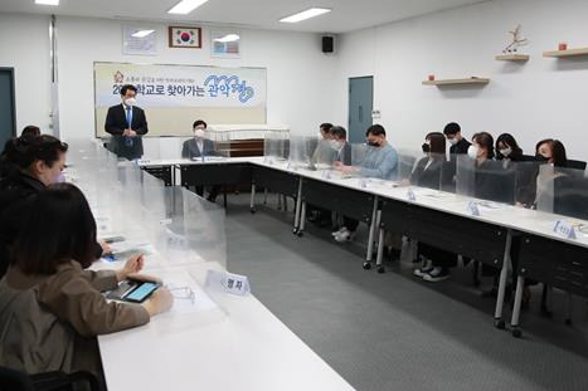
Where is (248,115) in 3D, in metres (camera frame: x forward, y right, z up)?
(9.41, -0.79, 1.41)

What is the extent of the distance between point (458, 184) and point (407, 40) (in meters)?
4.21

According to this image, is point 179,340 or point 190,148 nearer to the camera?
point 179,340

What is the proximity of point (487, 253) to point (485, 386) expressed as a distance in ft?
3.57

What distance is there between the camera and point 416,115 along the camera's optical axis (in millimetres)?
8049

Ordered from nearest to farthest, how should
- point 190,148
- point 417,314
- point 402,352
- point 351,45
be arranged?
point 402,352 → point 417,314 → point 190,148 → point 351,45

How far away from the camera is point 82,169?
5.91 metres

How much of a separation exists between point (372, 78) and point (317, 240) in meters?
4.21

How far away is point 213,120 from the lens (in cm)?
910

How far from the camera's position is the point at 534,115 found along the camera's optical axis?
612 centimetres

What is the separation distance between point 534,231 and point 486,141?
149 cm

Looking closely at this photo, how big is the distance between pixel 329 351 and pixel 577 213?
1.98m

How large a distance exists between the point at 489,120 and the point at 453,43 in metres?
1.26

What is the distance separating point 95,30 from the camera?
8.18 m

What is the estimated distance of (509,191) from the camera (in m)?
4.24

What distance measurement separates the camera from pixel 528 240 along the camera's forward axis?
342cm

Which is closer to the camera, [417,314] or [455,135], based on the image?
[417,314]

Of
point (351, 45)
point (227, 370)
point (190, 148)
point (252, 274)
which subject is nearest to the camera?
point (227, 370)

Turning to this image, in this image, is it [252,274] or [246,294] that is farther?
[252,274]

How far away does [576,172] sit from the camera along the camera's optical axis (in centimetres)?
370

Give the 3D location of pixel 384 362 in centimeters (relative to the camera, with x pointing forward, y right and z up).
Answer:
(311, 51, -94)

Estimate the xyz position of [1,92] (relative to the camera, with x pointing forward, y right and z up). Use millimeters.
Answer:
(7901, -4274, 1514)

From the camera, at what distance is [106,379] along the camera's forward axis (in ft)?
5.03
